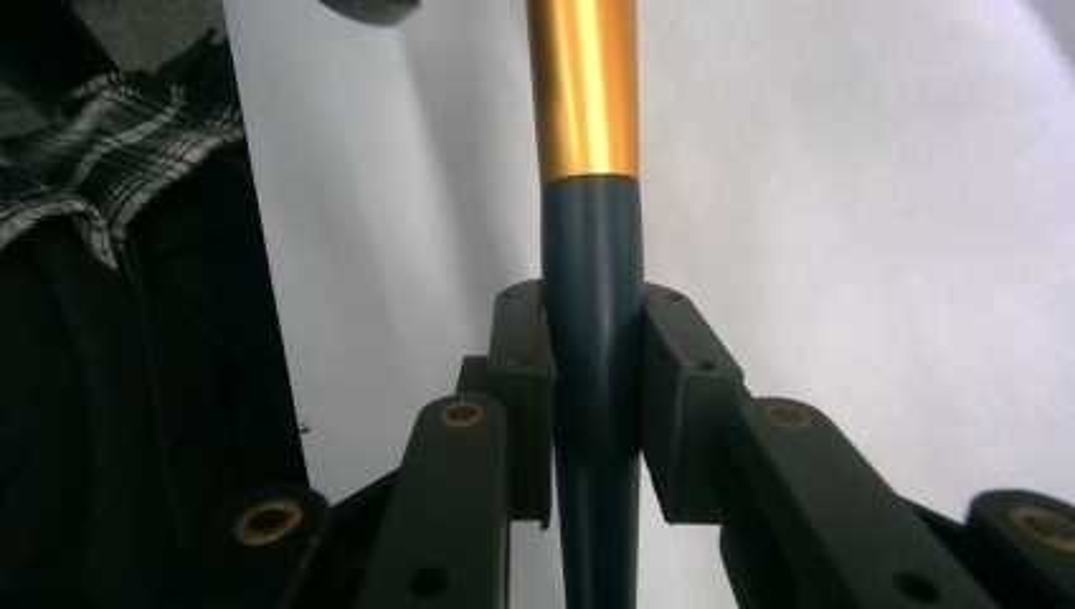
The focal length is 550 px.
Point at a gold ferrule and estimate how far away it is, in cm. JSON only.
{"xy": [584, 57], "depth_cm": 8.2}
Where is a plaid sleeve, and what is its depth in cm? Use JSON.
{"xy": [128, 135], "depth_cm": 24.7}
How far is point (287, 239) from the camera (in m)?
0.174
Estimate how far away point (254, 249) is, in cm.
24.5
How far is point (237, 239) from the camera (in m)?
0.244
